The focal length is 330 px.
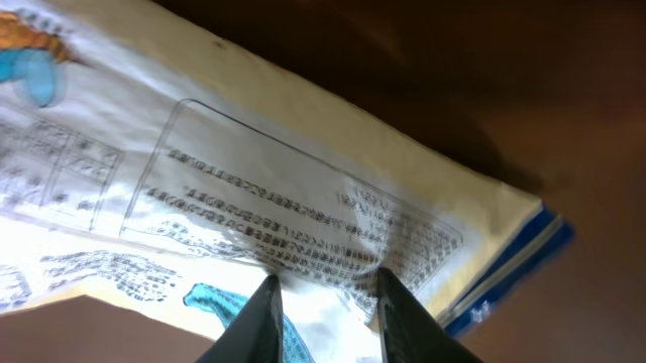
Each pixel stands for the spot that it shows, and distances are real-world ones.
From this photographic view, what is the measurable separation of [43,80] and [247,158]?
5.1 cm

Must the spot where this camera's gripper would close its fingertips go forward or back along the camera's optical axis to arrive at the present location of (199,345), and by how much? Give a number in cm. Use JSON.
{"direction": "forward", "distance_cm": 8.3}

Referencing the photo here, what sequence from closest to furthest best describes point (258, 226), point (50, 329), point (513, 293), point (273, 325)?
point (273, 325) → point (258, 226) → point (513, 293) → point (50, 329)

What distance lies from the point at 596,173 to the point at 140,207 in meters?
0.139

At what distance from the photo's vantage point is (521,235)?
0.104 m

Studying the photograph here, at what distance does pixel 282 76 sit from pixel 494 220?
77mm

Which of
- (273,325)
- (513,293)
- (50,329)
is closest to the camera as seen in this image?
(273,325)

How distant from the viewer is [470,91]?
0.093 m

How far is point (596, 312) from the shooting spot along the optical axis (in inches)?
5.55

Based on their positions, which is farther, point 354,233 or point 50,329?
point 50,329

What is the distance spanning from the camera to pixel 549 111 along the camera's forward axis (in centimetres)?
9.5

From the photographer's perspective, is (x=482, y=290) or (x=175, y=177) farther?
(x=482, y=290)

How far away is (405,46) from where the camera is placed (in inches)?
3.47

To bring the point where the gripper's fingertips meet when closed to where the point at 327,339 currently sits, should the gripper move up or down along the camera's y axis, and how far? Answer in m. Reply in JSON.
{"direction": "down", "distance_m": 0.021}

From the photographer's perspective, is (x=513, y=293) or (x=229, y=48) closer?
(x=229, y=48)

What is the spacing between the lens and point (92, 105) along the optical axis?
80 mm

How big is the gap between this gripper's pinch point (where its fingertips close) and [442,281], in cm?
4.3

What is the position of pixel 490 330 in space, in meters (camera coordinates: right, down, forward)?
(0.080, 0.071, 0.153)

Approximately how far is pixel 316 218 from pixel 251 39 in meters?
0.053

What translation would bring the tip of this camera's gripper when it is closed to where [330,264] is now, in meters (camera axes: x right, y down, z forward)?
(0.003, -0.009, 0.004)

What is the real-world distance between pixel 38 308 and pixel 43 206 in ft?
0.414

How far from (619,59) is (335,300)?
0.104 m

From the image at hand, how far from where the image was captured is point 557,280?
5.20 inches

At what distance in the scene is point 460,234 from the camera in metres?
0.102

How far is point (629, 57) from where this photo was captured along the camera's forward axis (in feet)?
0.281

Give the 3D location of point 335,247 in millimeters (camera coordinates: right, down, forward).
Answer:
(5, 20, 97)

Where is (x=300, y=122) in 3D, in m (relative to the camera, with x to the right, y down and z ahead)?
(-0.005, -0.016, 0.088)
